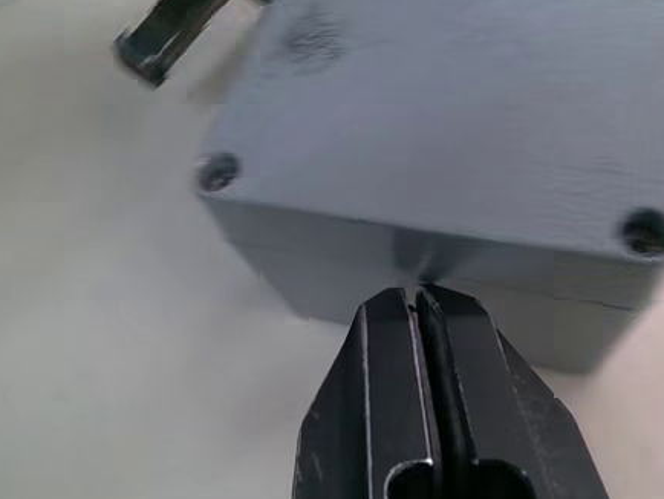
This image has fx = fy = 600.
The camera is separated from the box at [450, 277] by 9.6 centimetres.
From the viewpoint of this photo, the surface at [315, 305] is 12.8 centimetres away.
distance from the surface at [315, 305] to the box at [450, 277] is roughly 4.0 centimetres
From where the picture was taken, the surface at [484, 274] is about 9.0 centimetres away.
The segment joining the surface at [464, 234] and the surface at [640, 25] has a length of 4.6 centimetres.
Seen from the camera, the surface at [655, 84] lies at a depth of 8.6 centimetres.
